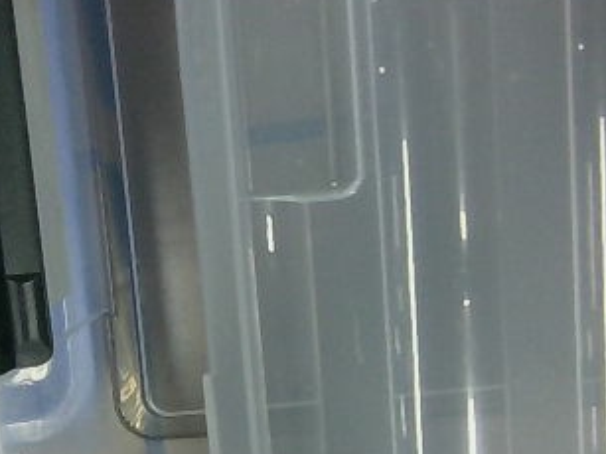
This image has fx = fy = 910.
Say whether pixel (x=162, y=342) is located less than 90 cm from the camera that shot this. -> Yes.
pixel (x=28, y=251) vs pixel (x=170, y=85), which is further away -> Pixel (x=170, y=85).
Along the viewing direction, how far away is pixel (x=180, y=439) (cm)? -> 46.3 cm.
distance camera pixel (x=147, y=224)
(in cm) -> 45.1 cm.
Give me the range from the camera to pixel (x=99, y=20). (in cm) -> 44.0 cm.
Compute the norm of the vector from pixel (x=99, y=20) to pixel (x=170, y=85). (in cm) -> 4.6 cm.
